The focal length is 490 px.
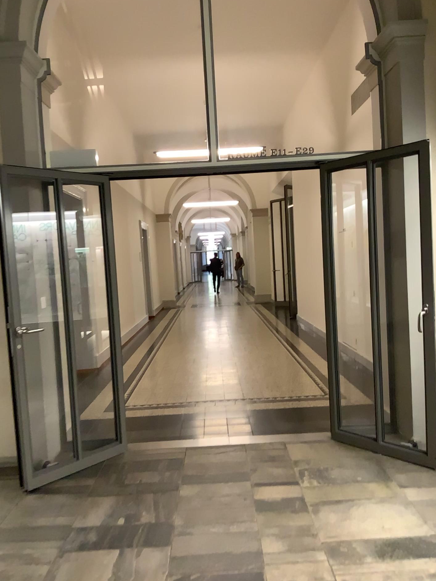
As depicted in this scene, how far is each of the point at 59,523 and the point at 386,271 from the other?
2689mm

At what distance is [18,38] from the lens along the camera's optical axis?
355cm

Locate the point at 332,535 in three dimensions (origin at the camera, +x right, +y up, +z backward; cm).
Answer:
(59, -125, -253)

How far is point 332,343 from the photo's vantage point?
3803mm

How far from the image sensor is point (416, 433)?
3.60m

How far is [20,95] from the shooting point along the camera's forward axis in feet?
11.7

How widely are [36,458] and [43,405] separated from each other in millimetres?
370

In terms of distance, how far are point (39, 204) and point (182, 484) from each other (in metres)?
2.24

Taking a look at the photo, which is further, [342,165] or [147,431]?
[147,431]

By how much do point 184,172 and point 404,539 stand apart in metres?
2.79

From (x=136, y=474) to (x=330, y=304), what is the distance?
189 centimetres

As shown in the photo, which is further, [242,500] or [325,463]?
[325,463]

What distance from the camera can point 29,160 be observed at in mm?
3626

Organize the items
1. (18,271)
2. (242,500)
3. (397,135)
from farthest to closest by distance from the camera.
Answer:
1. (397,135)
2. (18,271)
3. (242,500)

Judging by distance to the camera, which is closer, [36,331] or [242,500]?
[242,500]

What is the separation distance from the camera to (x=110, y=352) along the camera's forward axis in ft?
12.4

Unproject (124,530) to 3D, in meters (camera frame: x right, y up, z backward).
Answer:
(-0.51, -1.30, -2.69)

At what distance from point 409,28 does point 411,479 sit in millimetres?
3082

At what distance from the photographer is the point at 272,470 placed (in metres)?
3.31

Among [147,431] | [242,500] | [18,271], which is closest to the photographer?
[242,500]

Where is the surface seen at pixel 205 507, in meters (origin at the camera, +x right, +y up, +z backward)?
(-0.07, -1.26, -2.88)

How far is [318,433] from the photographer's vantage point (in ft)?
12.9

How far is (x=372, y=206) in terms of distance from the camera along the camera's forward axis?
3.42 meters
